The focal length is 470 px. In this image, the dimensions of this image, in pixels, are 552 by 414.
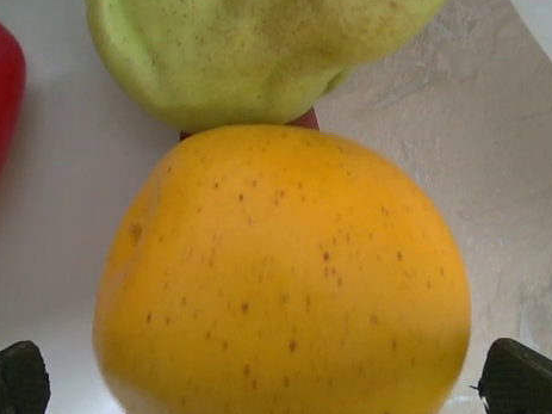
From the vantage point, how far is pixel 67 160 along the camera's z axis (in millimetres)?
131

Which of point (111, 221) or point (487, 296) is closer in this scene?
point (111, 221)

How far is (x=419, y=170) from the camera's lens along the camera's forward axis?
0.169 metres

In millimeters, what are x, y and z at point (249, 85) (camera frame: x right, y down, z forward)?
(-5, -25, 94)

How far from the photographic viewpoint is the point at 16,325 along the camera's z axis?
128 mm

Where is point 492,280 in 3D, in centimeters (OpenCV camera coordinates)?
(8.2, 2.8, 17.9)

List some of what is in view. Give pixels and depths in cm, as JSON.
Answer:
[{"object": "orange fruit", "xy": [286, 302], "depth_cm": 6.8}, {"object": "yellow-green fruit", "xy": [262, 17], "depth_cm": 8.1}]

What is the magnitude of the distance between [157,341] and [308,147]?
0.141 ft

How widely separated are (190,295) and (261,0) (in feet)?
0.166

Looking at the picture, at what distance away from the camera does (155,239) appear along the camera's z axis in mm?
77

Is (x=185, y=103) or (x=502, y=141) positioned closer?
(x=185, y=103)

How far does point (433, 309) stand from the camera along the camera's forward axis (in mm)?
75

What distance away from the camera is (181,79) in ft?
0.312

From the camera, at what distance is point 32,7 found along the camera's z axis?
0.417ft

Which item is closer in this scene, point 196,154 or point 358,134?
point 196,154

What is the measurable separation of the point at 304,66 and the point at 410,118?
8.9 cm

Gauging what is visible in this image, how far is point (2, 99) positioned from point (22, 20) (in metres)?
0.034

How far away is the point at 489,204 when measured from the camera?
178mm
